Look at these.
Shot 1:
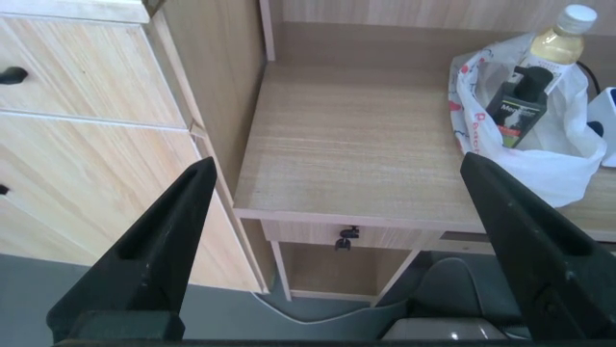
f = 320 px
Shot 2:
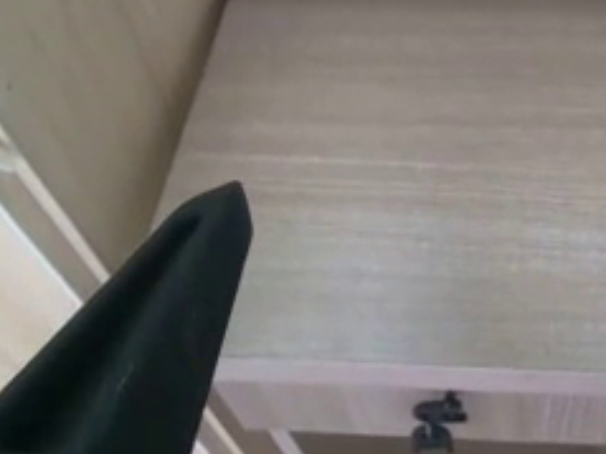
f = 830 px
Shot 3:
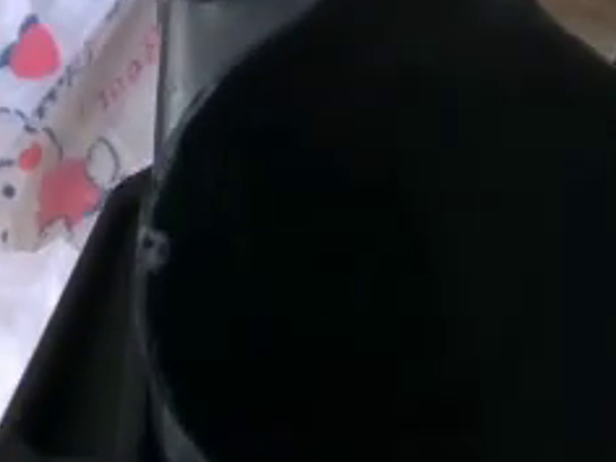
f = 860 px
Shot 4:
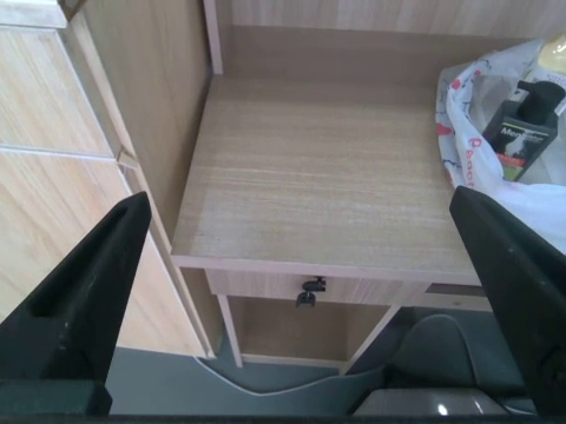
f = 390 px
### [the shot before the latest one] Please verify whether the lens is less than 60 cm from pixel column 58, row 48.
yes

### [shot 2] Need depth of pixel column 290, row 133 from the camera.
Around 53.2 cm.

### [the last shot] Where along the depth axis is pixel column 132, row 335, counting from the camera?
Around 90.9 cm.

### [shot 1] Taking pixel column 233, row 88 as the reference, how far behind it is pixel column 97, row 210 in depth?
12.6 cm.

